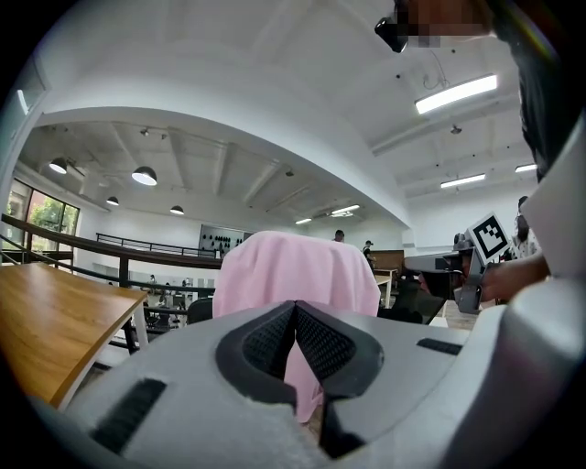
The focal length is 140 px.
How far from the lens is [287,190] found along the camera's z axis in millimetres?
5560

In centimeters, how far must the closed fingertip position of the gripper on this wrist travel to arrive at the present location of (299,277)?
11.4

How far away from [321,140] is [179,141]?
4026 mm

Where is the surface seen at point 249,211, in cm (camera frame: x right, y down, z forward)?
(-227.1, -116.9, 689.2)

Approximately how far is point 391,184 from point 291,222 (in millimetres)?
4906

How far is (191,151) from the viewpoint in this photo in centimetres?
335.7

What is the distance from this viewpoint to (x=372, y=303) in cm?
30.2

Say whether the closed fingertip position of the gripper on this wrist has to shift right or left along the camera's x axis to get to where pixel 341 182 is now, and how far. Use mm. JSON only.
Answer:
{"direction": "right", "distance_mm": 738}

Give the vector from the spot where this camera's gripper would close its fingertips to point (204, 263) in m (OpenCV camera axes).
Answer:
(-0.704, 0.179, 0.853)

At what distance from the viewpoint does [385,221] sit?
5.191 m

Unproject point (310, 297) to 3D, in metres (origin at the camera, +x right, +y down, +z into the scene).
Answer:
(0.029, 0.106, 0.217)

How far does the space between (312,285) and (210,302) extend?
0.207 meters

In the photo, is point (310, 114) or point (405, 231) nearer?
point (310, 114)

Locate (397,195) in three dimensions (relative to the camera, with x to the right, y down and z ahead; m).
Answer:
(3.267, -1.200, 3.656)

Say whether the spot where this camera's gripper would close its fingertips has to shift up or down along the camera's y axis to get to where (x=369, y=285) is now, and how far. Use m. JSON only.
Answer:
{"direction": "down", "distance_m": 0.078}

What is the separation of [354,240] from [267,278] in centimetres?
657.3

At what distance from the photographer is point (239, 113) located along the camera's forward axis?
3.792 ft

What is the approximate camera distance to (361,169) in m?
2.422

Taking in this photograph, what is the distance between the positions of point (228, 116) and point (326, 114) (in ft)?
6.204

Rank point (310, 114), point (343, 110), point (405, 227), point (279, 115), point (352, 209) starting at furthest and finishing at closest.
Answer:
point (352, 209) → point (405, 227) → point (343, 110) → point (310, 114) → point (279, 115)

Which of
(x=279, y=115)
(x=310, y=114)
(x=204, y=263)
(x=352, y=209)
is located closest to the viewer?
(x=204, y=263)

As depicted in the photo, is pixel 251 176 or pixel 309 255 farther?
pixel 251 176

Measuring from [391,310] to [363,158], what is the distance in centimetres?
279.5

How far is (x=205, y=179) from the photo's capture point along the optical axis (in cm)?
488.3

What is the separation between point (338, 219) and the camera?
22.582 feet

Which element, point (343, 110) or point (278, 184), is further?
point (278, 184)

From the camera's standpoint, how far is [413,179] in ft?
11.582
